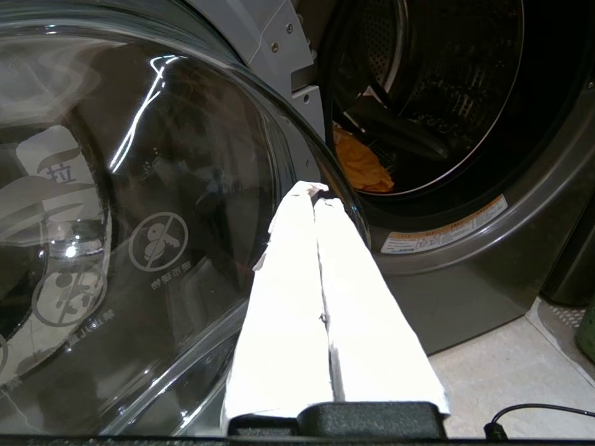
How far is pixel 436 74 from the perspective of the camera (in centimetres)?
100.2

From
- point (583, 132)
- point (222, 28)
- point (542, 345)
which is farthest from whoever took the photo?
point (542, 345)

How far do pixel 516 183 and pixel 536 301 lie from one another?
1.434 feet

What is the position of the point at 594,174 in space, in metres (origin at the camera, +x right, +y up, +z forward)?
(0.510, 0.084, 0.723)

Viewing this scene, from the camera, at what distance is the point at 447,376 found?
852mm

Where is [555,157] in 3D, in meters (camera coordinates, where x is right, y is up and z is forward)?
(0.429, 0.110, 0.699)

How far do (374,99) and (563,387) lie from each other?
30.47 inches

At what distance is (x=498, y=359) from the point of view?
34.89 inches

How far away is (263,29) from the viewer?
0.318m

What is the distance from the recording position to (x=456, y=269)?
2.371 feet

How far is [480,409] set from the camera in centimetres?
79.9

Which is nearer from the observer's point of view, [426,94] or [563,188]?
[563,188]

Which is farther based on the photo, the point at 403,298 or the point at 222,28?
the point at 403,298

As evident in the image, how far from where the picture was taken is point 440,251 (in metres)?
0.697

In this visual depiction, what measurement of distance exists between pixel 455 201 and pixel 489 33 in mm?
338

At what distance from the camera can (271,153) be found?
379 mm

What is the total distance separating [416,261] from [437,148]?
1.154 feet

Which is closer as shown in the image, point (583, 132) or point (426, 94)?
point (583, 132)

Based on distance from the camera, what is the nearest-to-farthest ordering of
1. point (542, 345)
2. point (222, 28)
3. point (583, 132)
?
point (222, 28), point (583, 132), point (542, 345)

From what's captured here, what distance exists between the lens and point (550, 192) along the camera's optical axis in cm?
71.7

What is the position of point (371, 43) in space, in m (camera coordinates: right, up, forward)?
(0.176, 0.439, 0.994)

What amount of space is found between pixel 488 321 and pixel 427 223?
35.8 centimetres

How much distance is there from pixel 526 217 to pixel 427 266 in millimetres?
204
